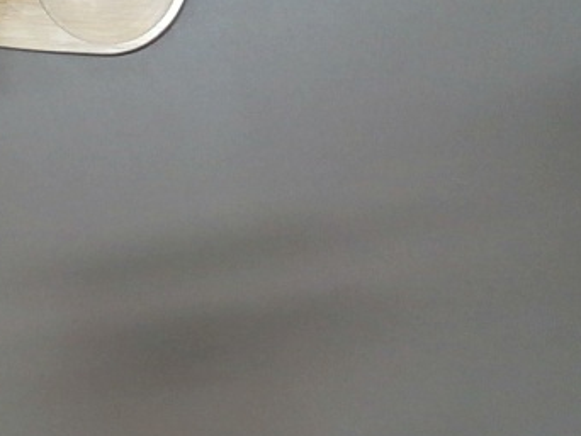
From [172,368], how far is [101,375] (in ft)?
0.216

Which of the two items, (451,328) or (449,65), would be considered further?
(451,328)

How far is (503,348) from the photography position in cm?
62.2

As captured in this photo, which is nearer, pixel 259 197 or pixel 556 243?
pixel 259 197

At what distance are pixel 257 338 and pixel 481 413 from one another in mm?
219

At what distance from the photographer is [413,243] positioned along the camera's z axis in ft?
1.948

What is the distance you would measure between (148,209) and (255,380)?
18.5cm

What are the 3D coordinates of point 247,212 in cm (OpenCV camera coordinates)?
(-3.9, -0.4, 57.1)

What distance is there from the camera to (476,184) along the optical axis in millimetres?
590

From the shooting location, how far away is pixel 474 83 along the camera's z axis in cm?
57.4

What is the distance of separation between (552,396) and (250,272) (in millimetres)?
301

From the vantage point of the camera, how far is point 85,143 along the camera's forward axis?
1.786 ft

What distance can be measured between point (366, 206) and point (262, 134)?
10.9cm

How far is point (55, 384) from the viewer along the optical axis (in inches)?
22.83

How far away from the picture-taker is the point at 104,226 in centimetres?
55.9

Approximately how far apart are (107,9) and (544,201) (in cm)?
40.3

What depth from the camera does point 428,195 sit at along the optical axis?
23.12 inches

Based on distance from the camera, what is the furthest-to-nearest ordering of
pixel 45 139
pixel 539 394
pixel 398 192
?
pixel 539 394, pixel 398 192, pixel 45 139

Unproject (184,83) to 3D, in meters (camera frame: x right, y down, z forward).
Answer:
(-0.089, -0.112, 0.545)

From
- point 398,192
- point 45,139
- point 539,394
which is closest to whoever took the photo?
point 45,139

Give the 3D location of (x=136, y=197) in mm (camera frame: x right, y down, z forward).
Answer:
(-133, -18, 558)

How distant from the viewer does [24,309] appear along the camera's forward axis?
56.4cm
